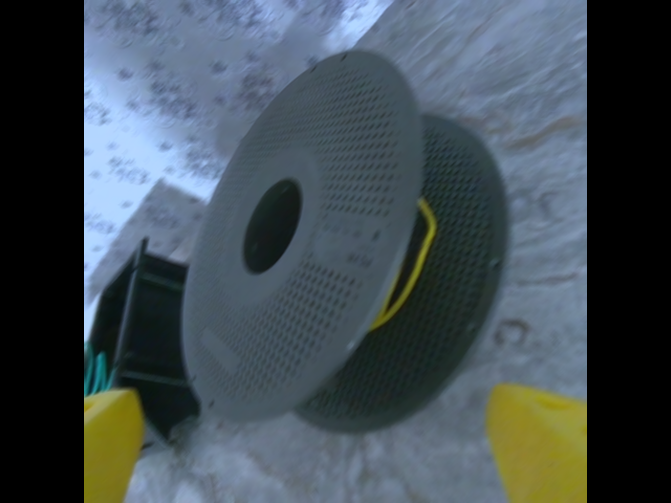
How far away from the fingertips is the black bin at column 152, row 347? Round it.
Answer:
11 inches
